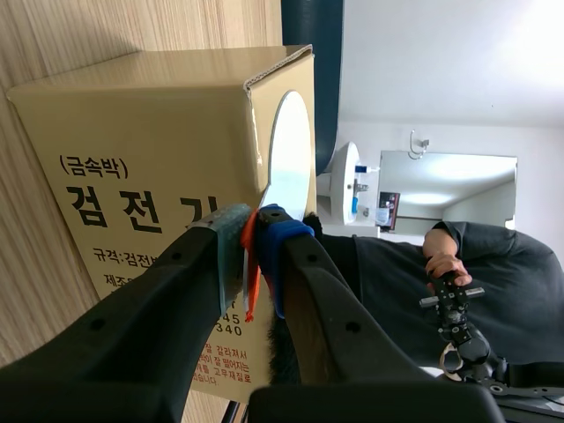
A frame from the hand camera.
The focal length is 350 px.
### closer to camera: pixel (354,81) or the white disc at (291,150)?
Closer: the white disc at (291,150)

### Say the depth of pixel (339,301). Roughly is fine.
The depth is 7cm.

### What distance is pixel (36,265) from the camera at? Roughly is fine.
Roughly 15cm from the viewpoint.

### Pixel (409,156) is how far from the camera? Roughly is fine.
248cm or so.

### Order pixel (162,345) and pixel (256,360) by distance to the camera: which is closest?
Closer: pixel (162,345)

